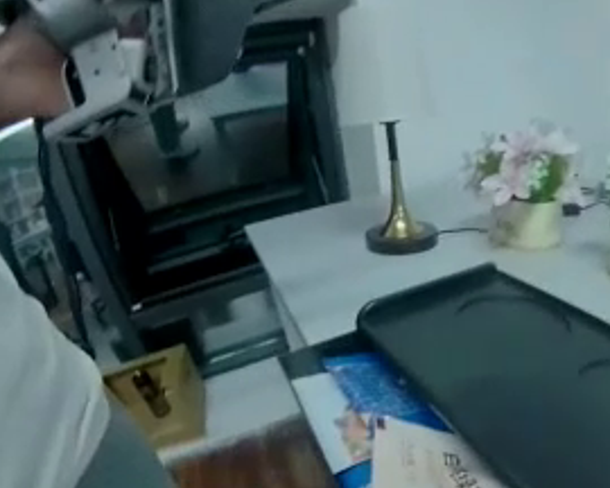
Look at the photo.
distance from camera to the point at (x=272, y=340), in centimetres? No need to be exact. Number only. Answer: 151
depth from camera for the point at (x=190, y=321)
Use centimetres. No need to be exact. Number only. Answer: 141
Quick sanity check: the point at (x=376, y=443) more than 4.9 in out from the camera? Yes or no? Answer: yes
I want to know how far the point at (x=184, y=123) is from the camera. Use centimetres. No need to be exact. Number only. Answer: 177
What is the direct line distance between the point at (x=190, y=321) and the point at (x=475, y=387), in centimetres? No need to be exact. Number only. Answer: 141
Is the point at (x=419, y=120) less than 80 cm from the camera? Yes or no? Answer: no
